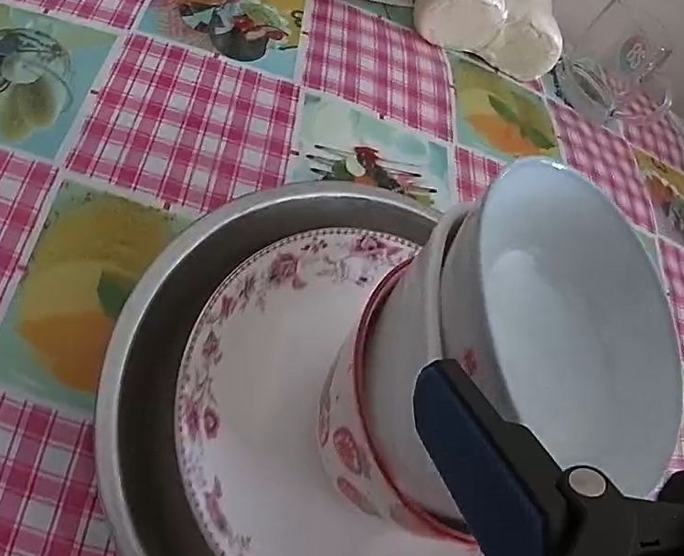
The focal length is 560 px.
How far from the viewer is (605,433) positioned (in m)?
0.179

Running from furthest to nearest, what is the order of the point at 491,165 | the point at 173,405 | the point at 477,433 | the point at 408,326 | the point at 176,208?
the point at 491,165
the point at 176,208
the point at 173,405
the point at 408,326
the point at 477,433

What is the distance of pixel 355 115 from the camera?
37.7 cm

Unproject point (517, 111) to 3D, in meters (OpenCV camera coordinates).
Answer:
(0.161, -0.139, 0.466)

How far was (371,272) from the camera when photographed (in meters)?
0.276

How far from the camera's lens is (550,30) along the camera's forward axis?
445 millimetres

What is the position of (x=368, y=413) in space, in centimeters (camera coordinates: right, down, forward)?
(1.0, 4.2, 17.4)

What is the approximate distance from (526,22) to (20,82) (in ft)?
1.334

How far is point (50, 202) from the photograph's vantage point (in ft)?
0.847

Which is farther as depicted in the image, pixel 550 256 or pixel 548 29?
pixel 548 29

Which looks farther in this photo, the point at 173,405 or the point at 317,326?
the point at 317,326

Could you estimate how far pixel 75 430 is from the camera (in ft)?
0.722

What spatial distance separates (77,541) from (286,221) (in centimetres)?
16.8

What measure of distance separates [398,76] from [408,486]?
335 millimetres

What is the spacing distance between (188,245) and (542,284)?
0.136 m

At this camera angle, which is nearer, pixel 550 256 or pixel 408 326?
pixel 408 326

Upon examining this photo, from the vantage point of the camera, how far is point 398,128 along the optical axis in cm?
39.2

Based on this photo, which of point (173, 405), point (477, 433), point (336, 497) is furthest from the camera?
point (336, 497)

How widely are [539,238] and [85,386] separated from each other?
0.198m

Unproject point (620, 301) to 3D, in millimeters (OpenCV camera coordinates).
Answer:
(109, 12, 198)

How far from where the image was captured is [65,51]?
11.93 inches

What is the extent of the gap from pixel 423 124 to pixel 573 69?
238 millimetres

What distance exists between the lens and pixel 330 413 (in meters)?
0.200
